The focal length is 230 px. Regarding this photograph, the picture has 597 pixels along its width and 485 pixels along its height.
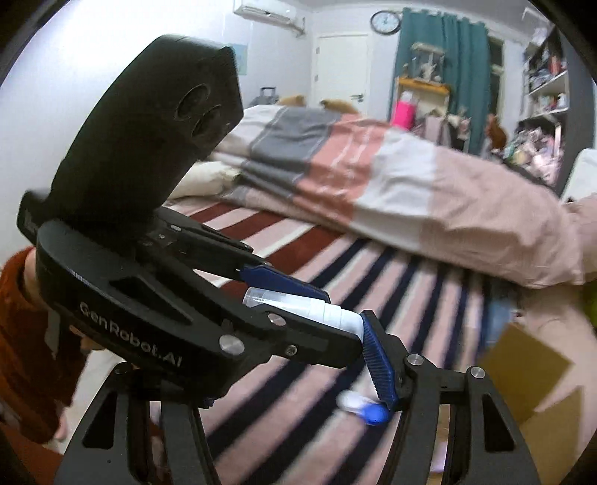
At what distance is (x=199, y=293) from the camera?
0.069m

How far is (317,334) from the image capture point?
0.091m

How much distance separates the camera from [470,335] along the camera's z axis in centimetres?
31.7

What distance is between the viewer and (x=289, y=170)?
58.4 cm

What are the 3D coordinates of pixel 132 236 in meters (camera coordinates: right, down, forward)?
(-0.068, -0.008, 0.077)

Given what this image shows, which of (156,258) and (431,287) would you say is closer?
(156,258)

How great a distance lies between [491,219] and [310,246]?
0.421 metres

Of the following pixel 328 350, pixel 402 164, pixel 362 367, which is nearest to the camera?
pixel 328 350

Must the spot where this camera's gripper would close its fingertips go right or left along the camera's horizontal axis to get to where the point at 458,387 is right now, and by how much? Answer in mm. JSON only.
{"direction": "right", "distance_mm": 58}

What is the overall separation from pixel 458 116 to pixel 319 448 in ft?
9.457

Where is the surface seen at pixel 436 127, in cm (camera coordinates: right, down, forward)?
(146.0, -133.5, 181.4)

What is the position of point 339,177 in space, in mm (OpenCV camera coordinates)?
(103, -190, 538)

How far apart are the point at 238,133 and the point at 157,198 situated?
0.663m

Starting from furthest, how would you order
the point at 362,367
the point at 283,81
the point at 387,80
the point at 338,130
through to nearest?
the point at 283,81, the point at 387,80, the point at 338,130, the point at 362,367

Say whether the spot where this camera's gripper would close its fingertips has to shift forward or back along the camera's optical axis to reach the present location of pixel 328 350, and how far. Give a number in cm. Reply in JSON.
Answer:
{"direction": "back", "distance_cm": 3.2}

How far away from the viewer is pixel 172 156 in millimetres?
82

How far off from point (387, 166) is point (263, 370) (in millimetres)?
504

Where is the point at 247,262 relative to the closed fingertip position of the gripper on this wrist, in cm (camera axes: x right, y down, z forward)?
(-3.2, -3.2, 1.2)

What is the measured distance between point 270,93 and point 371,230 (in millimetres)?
2546

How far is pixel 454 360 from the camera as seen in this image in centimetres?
28.1

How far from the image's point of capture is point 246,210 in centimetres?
61.9

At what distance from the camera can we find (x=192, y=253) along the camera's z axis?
125 millimetres

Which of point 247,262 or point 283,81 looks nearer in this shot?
point 247,262

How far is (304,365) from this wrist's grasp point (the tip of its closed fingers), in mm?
196

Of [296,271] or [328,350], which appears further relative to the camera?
[296,271]

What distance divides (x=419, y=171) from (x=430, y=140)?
209.2 cm

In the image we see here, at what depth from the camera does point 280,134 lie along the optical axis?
624 mm
